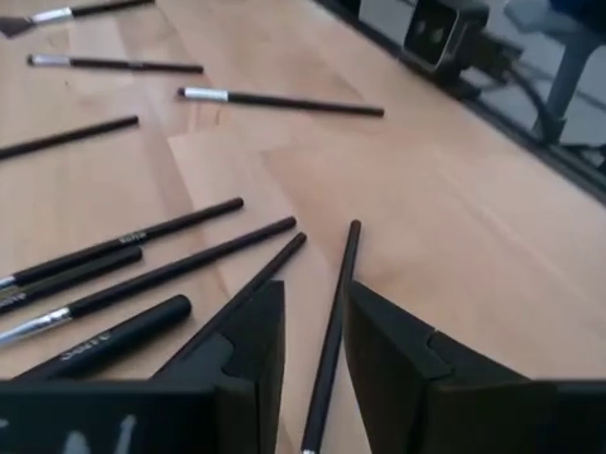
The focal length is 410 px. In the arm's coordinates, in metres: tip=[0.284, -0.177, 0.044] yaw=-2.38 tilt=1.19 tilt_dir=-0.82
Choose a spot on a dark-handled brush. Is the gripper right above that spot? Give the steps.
Dark-handled brush: pixel (11, 25)
Going straight down, the gripper lands at: (304, 390)
Error right in the image ≈ -0.249 m
Error up in the image ≈ 0.327 m
Image right, in the arm's axes = (cos(yaw), sin(yaw)) = (cos(-2.38), sin(-2.38)) = (-0.724, -0.690)
Image up, in the arm's axes = (-sin(yaw), cos(yaw)) = (0.690, -0.724)
Move = error right × image right + error up × image up = -0.249 × (-0.724, -0.690) + 0.327 × (0.690, -0.724) = (0.406, -0.065) m
New position = tip + move = (0.284, -0.177) + (0.406, -0.065) = (0.690, -0.242) m
Distance to move = √(0.406² + (-0.065)²) = 0.411 m
Lined up (within 0.02 m)? 0.411 ≥ 0.02, so no
